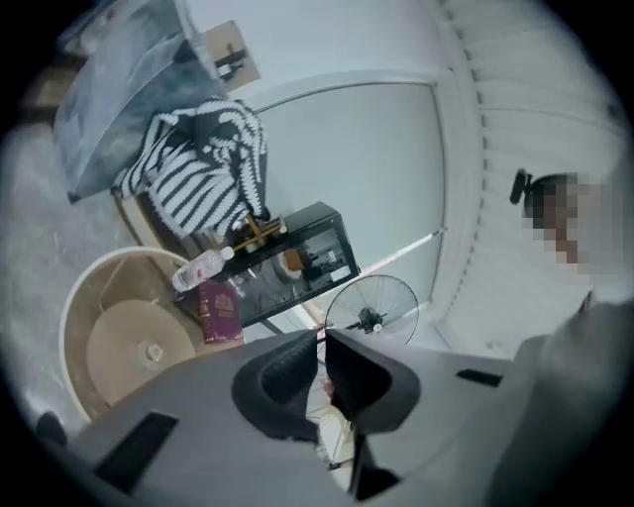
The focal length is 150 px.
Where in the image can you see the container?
(84, 298)

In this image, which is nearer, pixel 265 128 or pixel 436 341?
pixel 265 128

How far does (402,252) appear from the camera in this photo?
68.17 inches

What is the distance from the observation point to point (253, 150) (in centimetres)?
50.1

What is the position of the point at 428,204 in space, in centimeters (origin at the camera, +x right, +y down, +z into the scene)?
(128.4, -58.7, 146.5)

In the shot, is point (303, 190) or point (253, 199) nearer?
point (253, 199)

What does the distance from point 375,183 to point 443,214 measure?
1204mm

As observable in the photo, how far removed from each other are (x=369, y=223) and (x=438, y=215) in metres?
1.077

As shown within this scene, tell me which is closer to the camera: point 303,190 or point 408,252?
point 303,190

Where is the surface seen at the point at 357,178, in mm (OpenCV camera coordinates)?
(329, -646, 1166)

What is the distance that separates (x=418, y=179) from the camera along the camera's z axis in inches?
50.50

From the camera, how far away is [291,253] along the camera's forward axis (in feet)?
2.267

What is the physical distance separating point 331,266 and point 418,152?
57.17 inches

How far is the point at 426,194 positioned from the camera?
1394 mm

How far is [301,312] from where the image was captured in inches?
68.64

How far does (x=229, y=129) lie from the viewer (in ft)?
1.356

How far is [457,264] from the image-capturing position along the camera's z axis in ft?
6.174

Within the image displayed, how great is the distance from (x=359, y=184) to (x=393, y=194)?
0.401 m
